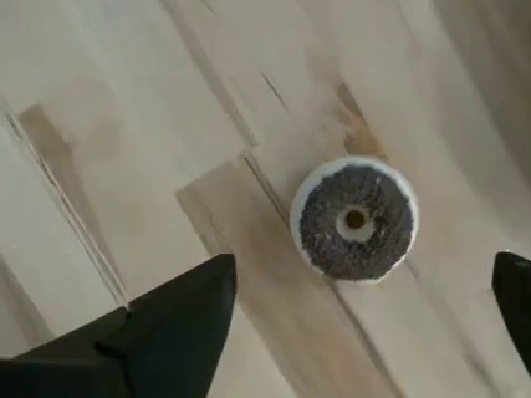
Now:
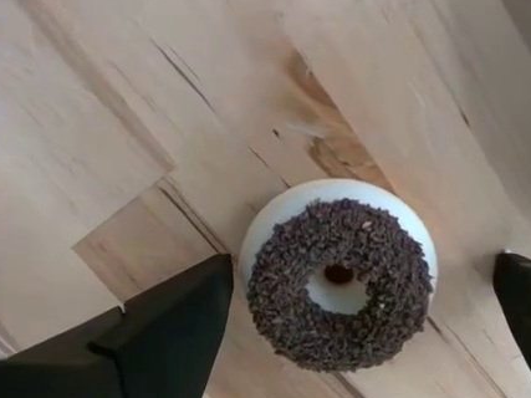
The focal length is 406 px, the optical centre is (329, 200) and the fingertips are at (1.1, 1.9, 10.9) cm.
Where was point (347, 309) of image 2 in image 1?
[359, 237]
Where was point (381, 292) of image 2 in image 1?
[382, 223]
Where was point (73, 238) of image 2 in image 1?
[177, 187]
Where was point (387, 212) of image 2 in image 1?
[389, 174]
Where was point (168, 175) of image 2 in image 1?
[251, 149]
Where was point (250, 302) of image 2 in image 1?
[301, 225]
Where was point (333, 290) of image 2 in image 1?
[350, 229]
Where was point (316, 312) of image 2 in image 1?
[340, 236]
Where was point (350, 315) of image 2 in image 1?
[361, 240]
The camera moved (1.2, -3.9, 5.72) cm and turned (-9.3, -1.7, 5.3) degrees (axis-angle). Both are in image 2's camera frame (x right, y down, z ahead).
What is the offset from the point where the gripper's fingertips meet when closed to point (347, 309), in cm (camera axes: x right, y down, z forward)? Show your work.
In image 1: (359, 237)
Lens distortion: small
With the camera's turn undone = (359, 237) rotated by (9.3, 1.7, -5.3) degrees = (371, 168)
Shift in y = 168 - 309 = -141 px
Pixels from centre = 168 - 200 = -32 px
Depth = (focal length * move down - pixels from centre * move ahead) / shift = (406 * (-3.9) - (-32) * 5.72) / (-141) = (-1583.4 - (-183.04)) / (-141) = -1400.36 / (-141) = 9.9 cm
Right of the camera = (x - centre x) * depth / focal length = (347 - 329) * 9.9 / 406 = 0.4 cm
Down from the camera = (y - centre y) * depth / focal length = (309 - 200) * 9.9 / 406 = 2.7 cm
From the fingertips = (right, down, depth) - fingertips = (0.4, 2.7, 9.9) - (1.1, 1.9, 10.9) = (-0.7, 0.8, -1.0) cm
Is that point where the fingertips would close? yes
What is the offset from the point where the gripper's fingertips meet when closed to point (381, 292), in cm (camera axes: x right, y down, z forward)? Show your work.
In image 1: (382, 223)
Lens distortion: small
With the camera's turn undone = (382, 223) rotated by (9.3, 1.7, -5.3) degrees = (393, 151)
Shift in y = 151 - 292 = -141 px
Pixels from centre = 151 - 200 = -49 px
Depth = (focal length * move down - pixels from centre * move ahead) / shift = (406 * (-3.9) - (-49) * 5.72) / (-141) = (-1583.4 - (-280.28)) / (-141) = -1303.12 / (-141) = 9.2 cm
Right of the camera = (x - centre x) * depth / focal length = (381 - 329) * 9.2 / 406 = 1.2 cm
Down from the camera = (y - centre y) * depth / focal length = (292 - 200) * 9.2 / 406 = 2.1 cm
From the fingertips = (right, down, depth) - fingertips = (1.2, 2.1, 9.2) - (1.1, 1.9, 10.9) = (0.1, 0.2, -1.7) cm
Is that point where the fingertips would close? yes
